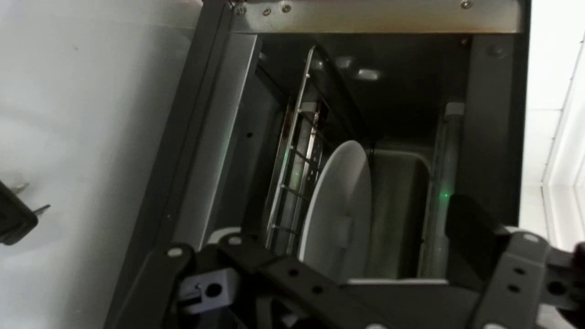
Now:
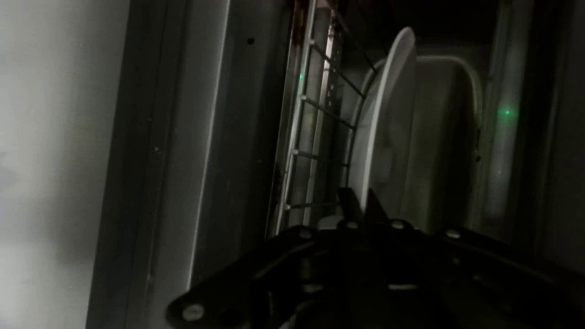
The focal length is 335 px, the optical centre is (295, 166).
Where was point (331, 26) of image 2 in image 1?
[313, 126]
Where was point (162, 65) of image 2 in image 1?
[182, 154]
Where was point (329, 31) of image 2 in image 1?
[312, 130]
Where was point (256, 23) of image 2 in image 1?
[254, 121]
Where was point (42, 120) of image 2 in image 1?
[91, 189]
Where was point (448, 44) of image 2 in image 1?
[410, 143]
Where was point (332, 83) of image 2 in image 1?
[312, 170]
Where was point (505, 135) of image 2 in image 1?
[443, 222]
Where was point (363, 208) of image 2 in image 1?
on the gripper
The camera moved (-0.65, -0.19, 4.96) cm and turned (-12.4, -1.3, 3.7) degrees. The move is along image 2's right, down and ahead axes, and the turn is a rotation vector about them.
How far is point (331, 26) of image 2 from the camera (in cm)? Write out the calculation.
Match in image 1: (313, 126)
Lens distortion: small
Without the rotation = (313, 126) rotated by (12.4, 1.3, -3.7) degrees = (317, 48)
Disparity in y = 48 - 26 = 22 px
Pixels from centre = 48 - 166 = -118 px
Depth = (focal length * move down - pixels from centre * move ahead) / disparity = (335 * (-0.19) - (-118) * 4.96) / 22 = (-63.65 - (-585.28)) / 22 = 521.63 / 22 = 23.7 cm
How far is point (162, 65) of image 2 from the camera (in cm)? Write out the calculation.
Match in image 1: (182, 154)
Lens distortion: small
Without the rotation = (182, 154) rotated by (12.4, 1.3, -3.7) degrees = (184, 87)
Disparity in x = 184 - 162 = 22 px
Pixels from centre = 184 - 295 = -111 px
Depth = (focal length * move right - pixels from centre * move ahead) / disparity = (335 * (-0.65) - (-111) * 4.96) / 22 = (-217.75 - (-550.56)) / 22 = 332.81 / 22 = 15.1 cm
